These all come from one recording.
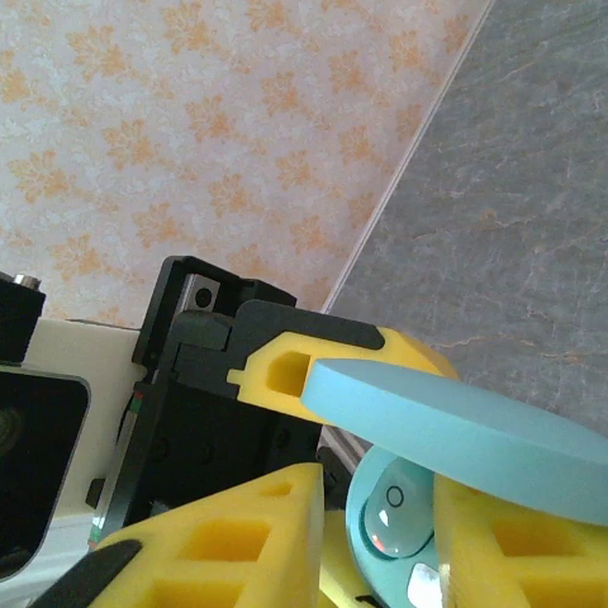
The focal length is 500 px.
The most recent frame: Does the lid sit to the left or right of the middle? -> right
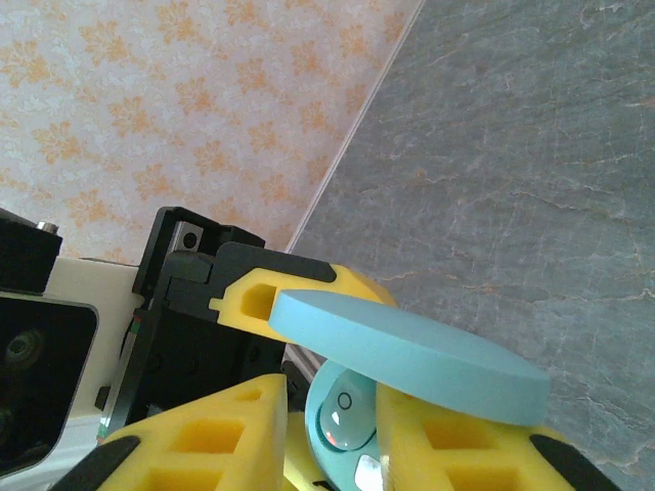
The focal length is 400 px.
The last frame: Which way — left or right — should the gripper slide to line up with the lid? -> right
